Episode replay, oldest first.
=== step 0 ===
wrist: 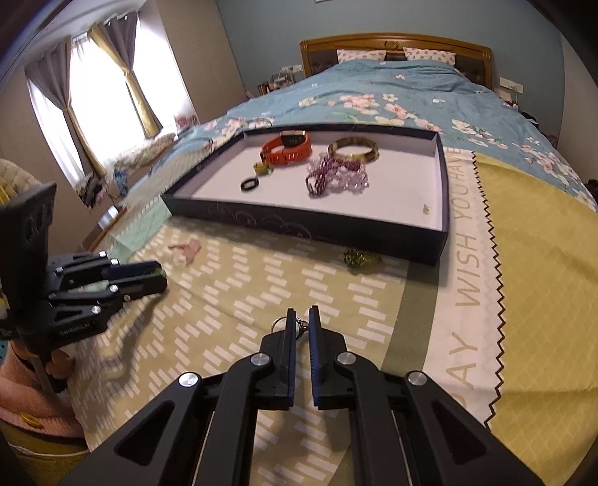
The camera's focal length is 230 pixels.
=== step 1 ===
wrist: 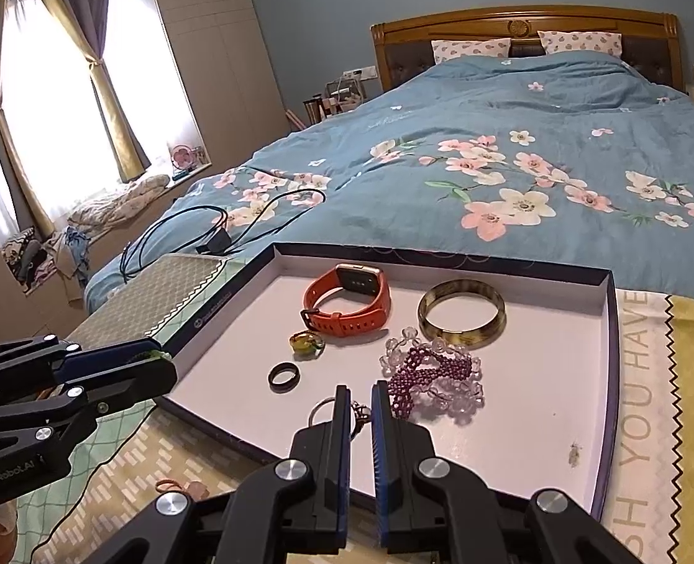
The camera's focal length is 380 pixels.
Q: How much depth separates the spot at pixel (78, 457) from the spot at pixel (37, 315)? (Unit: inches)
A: 51.0 inches
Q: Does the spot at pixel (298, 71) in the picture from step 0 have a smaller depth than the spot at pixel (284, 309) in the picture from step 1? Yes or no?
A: no
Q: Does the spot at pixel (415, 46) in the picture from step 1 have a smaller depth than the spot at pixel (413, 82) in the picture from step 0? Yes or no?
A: no
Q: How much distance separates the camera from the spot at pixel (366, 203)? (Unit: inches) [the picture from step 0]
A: 7.6 inches
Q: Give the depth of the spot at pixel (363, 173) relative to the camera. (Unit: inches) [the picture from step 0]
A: 8.1 inches
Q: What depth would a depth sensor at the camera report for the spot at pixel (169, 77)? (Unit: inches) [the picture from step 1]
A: 81.0 inches
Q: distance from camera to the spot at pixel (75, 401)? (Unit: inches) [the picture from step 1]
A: 4.7 inches
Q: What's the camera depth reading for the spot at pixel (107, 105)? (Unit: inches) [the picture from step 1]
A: 76.9 inches
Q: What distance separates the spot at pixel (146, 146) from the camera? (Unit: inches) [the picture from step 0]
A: 65.0 inches
